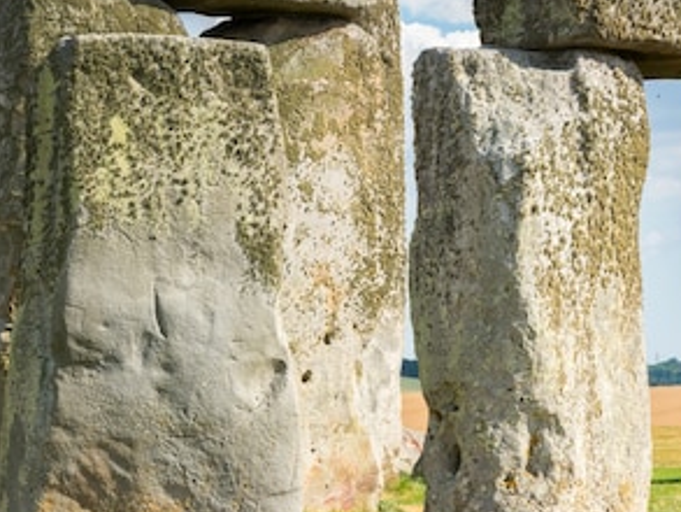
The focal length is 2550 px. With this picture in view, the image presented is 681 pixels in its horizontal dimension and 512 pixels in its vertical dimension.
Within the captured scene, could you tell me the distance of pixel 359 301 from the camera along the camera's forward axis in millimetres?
20019

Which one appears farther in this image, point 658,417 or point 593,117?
point 658,417

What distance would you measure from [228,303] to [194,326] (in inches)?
9.4

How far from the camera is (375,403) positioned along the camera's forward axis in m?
20.4

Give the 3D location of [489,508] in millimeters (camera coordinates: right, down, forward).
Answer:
(826, 1401, 14232)

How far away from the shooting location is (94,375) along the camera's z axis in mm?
13140

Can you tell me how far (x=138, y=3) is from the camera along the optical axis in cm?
1851

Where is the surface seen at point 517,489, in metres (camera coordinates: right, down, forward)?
(0.98, 1.30, 14.22)

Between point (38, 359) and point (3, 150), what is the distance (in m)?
5.12

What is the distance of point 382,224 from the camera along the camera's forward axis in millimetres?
20319

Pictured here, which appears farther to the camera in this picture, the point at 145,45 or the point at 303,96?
the point at 303,96

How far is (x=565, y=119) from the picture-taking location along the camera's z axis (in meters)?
14.5

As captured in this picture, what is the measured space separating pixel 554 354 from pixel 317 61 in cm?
629

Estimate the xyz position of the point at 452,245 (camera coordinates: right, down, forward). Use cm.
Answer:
(62, -6, 1433)

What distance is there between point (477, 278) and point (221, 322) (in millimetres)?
1639

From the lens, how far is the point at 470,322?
14246 mm

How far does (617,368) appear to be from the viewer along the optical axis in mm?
14762

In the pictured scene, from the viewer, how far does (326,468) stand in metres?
19.3

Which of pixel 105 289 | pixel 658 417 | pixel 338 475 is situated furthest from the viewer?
pixel 658 417

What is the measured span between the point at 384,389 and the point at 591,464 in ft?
20.2

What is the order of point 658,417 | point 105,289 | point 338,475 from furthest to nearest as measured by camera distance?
1. point 658,417
2. point 338,475
3. point 105,289

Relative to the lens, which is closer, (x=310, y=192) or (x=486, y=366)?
(x=486, y=366)

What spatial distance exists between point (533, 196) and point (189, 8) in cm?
599
